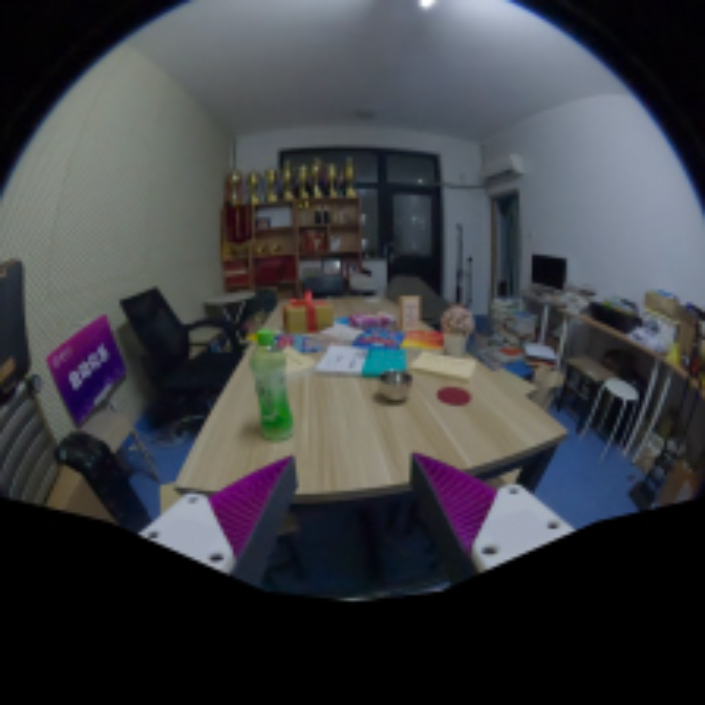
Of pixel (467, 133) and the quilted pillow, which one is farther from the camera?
I can't answer that: there isn't a quilted pillow in the photo.
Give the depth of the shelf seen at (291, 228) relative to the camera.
about 3.07 meters
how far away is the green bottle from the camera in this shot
about 0.46 meters
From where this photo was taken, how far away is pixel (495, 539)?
about 0.06 meters
